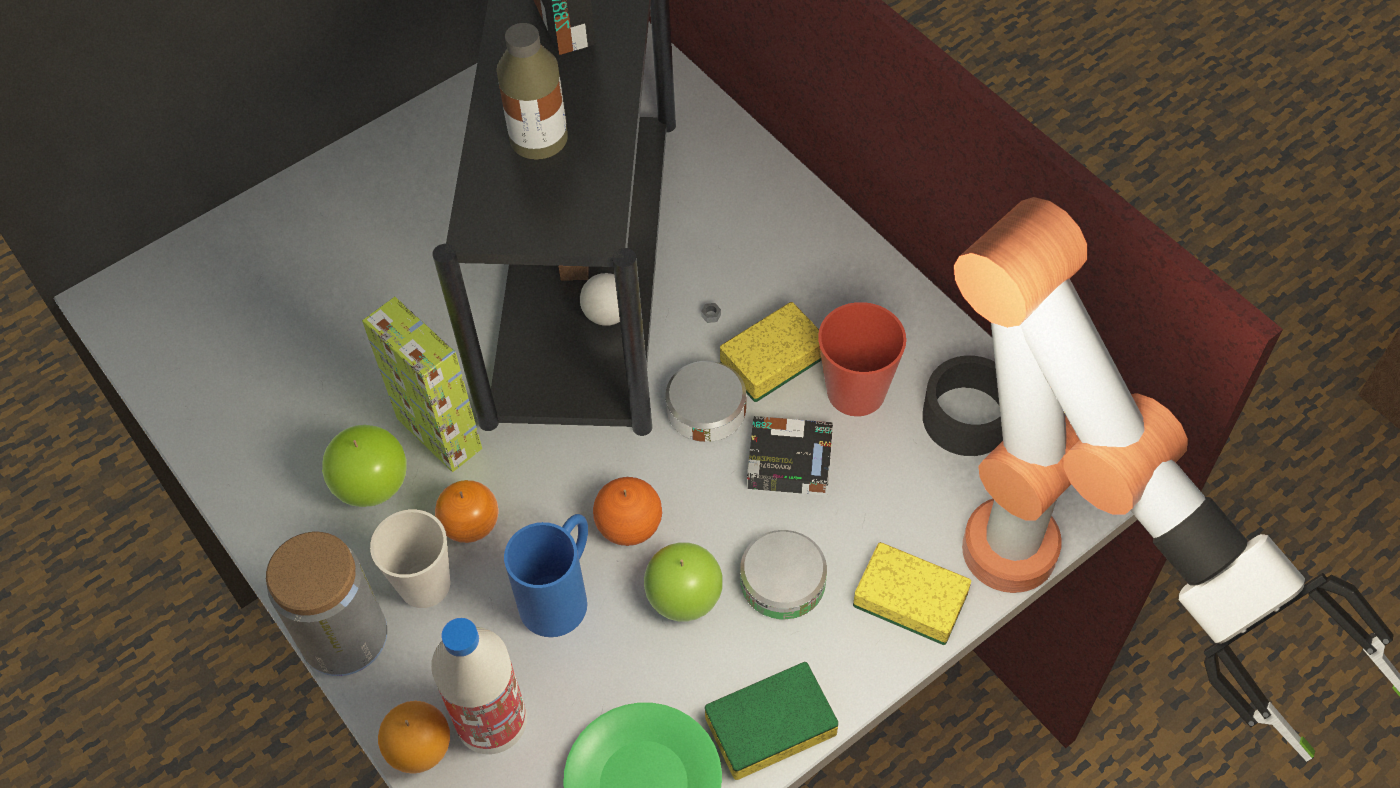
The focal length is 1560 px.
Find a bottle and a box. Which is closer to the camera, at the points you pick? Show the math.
Bottle: pixel (531, 94), depth ≈ 140.3 cm
Box: pixel (789, 455), depth ≈ 160.4 cm
Depths: 140.3 < 160.4
Closer to the camera: bottle
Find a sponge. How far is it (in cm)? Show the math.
Location: (773, 351)
Edge pixels: (738, 373), (814, 325)
Apparent span = √((814 - 738)² + (373 - 325)²) = 90 px
True span ≈ 10.1 cm
Distance = focal length · true span / apparent span = 1560 · 10.1 / 90 = 175.1 cm
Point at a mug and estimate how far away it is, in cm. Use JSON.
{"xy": [546, 564], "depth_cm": 154.0}
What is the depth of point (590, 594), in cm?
155.4
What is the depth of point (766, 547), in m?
1.538
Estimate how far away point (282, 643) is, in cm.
242.3
